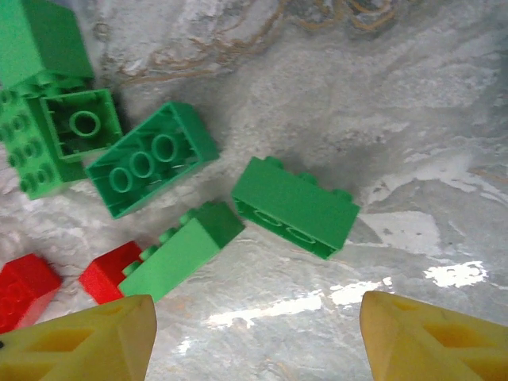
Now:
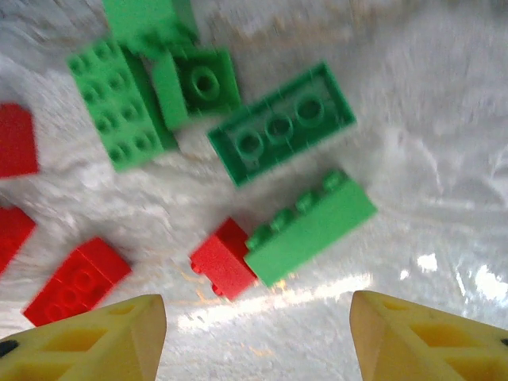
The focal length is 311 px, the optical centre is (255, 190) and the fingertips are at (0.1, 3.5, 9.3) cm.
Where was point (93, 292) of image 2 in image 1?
[22, 303]
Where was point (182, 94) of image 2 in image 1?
[57, 134]
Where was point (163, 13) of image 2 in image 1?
[33, 65]
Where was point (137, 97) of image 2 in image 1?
[36, 136]
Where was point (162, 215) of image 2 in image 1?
[82, 236]
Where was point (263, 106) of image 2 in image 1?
[130, 144]
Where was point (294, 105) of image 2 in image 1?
[152, 144]
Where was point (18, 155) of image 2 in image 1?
out of view
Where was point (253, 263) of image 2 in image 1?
[125, 290]
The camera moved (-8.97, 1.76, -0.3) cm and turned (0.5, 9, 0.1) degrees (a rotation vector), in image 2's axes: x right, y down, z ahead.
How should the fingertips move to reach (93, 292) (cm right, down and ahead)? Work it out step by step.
In image 1: (22, 303)
Lens distortion: small
With the camera's turn undone = (22, 303) rotated by (-0.5, -9, -0.1) degrees = (-66, 324)
Parallax in x = -66 - 93 = -159 px
Pixels from centre = -66 - 255 = -321 px
Depth = (focal length * move right - pixels from centre * move ahead) / parallax = (311 * (-8.97) - (-321) * (-0.3)) / (-159) = (-2789.67 - 96.3) / (-159) = -2885.97 / (-159) = 18.2 cm
Right of the camera = (x - centre x) * depth / focal length = (93 - 255) * 18.2 / 311 = -9.5 cm
Down from the camera = (y - centre y) * depth / focal length = (292 - 190) * 18.2 / 311 = 6.0 cm
From the fingertips = (right, down, depth) - fingertips = (-9.5, 6.0, 18.2) - (0.1, 3.5, 9.3) = (-9.6, 2.5, 8.9) cm
Between the fingers? no
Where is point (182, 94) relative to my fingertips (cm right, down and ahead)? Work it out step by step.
In image 1: (57, 134)
Lens distortion: small
With the camera's turn undone = (57, 134) rotated by (-0.5, -9, -0.1) degrees = (-20, 130)
Parallax in x = -20 - 182 = -202 px
Pixels from centre = -20 - 255 = -275 px
Depth = (focal length * move right - pixels from centre * move ahead) / parallax = (311 * (-8.97) - (-275) * (-0.3)) / (-202) = (-2789.67 - 82.5) / (-202) = -2872.17 / (-202) = 14.2 cm
Right of the camera = (x - centre x) * depth / focal length = (182 - 255) * 14.2 / 311 = -3.3 cm
Down from the camera = (y - centre y) * depth / focal length = (94 - 190) * 14.2 / 311 = -4.4 cm
From the fingertips = (right, down, depth) - fingertips = (-3.3, -4.4, 14.2) - (0.1, 3.5, 9.3) = (-3.4, -7.9, 4.9) cm
Between the fingers? no
